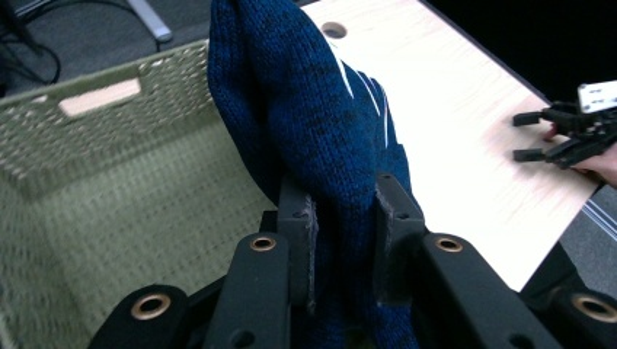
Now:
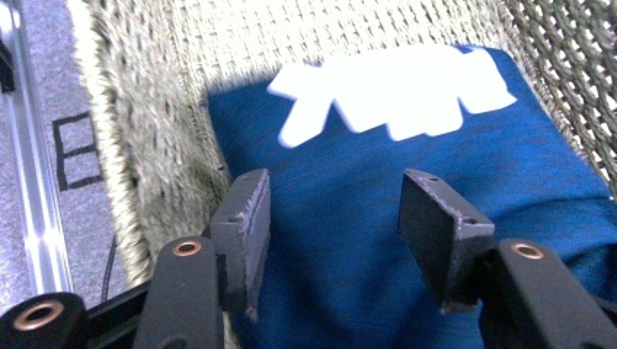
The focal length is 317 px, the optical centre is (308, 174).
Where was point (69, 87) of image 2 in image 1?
out of view
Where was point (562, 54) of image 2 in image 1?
hidden
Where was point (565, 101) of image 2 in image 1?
hidden
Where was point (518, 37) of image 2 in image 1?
hidden
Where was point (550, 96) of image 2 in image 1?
hidden
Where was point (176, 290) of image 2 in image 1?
on the gripper
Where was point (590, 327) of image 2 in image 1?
on the gripper
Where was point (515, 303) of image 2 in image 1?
on the gripper
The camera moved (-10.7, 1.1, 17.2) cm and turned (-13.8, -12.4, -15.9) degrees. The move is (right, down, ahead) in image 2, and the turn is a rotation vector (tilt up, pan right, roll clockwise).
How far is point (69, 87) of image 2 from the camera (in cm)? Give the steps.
Match in image 1: out of view, so can't triangulate
Estimated depth ≈ 89.0 cm
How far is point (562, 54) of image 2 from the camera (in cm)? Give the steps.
Match in image 1: hidden, so can't triangulate
Estimated depth ≈ 21.6 cm
